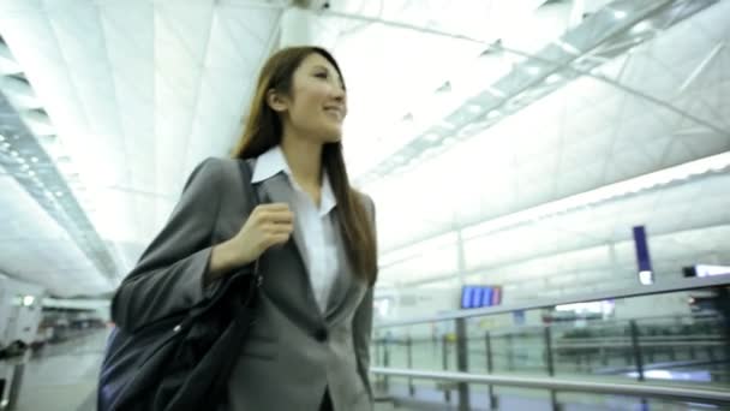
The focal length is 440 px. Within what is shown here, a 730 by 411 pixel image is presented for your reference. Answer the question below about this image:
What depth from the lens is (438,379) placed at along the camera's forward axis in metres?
5.50

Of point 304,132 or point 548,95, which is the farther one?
point 548,95

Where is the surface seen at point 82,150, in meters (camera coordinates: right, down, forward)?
(-15.94, -3.08, 24.94)

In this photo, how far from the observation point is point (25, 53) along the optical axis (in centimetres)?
1608

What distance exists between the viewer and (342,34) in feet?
53.9

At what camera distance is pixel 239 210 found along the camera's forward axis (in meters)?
1.27

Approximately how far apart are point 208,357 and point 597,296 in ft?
12.3

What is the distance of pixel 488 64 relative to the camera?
60.2 feet

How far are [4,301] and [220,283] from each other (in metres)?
5.07

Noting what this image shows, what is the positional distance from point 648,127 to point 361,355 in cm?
2883

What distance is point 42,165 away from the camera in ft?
22.6

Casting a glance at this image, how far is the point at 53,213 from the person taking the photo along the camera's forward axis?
8023 millimetres

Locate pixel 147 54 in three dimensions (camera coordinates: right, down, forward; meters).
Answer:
(-8.67, -6.00, 17.61)

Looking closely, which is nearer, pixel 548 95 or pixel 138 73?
pixel 138 73

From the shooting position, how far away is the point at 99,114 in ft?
71.8

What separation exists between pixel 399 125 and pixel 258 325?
22650mm

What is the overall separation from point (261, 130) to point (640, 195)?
35384mm

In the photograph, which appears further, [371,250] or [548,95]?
[548,95]

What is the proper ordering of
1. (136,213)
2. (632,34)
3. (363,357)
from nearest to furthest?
(363,357) → (632,34) → (136,213)

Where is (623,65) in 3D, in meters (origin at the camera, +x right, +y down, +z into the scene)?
(11.75, -6.35, 20.09)

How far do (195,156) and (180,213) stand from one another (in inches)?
1098

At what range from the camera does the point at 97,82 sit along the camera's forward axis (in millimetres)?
19594

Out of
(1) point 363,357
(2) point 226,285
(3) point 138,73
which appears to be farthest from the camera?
(3) point 138,73
